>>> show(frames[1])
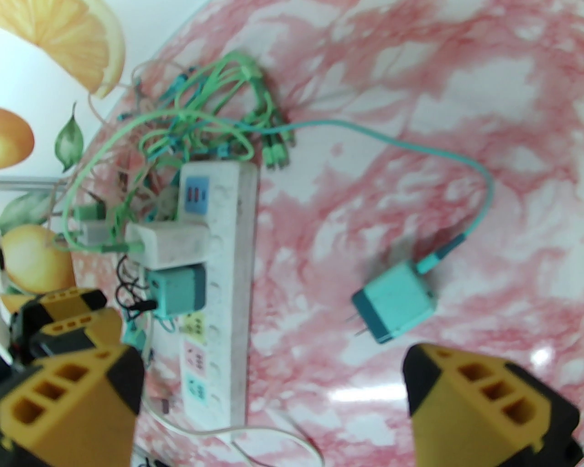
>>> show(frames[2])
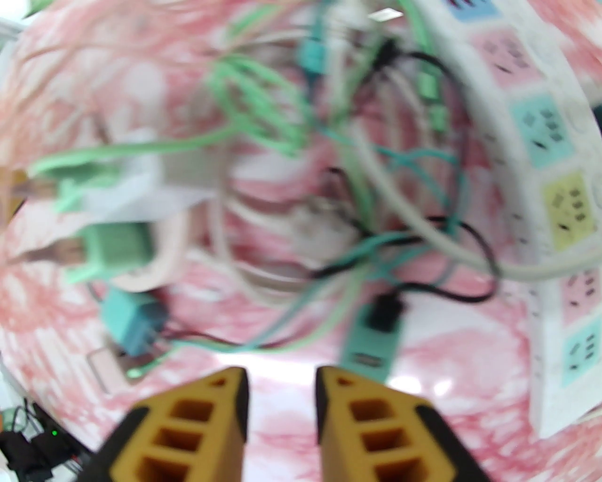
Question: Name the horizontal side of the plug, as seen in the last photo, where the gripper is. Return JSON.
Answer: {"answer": "right"}

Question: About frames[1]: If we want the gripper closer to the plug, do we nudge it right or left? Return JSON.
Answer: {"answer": "right"}

